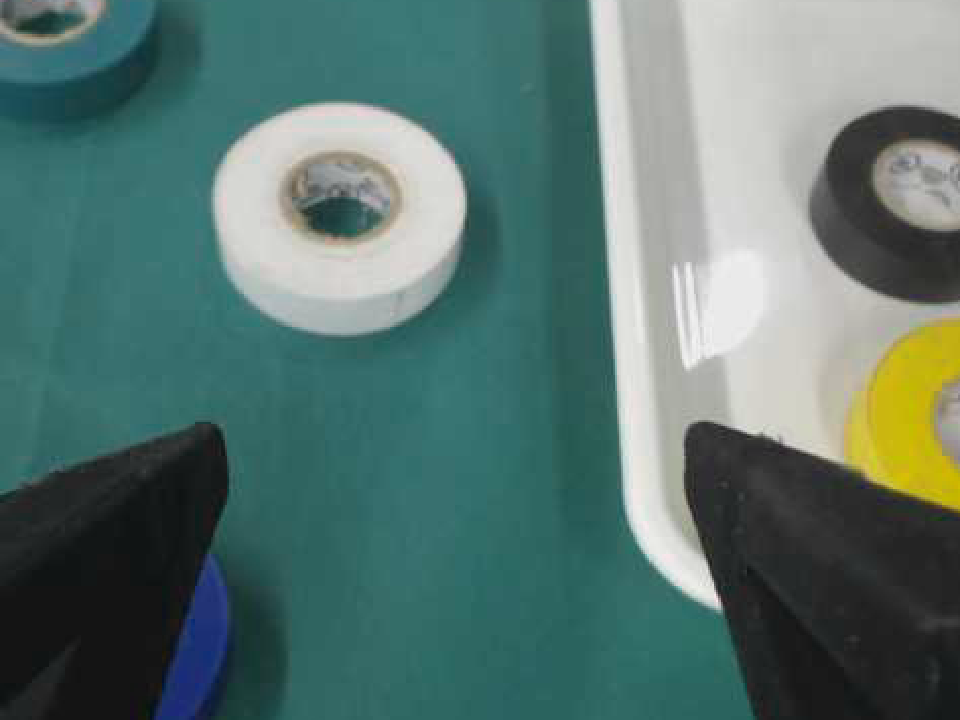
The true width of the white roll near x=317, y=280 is 7.3cm.
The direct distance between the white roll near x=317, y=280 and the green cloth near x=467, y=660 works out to 11.7cm.
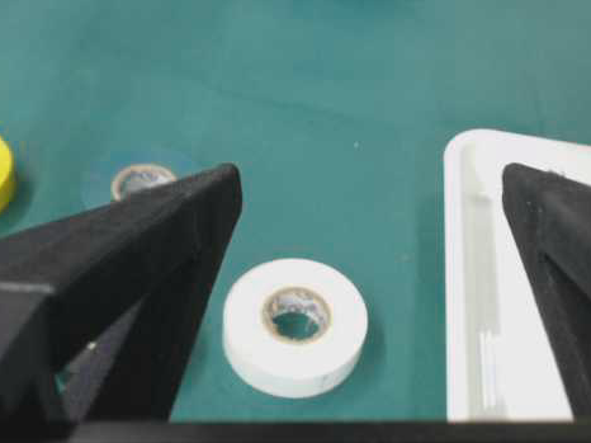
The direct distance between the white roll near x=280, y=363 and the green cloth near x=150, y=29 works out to 31.2cm.
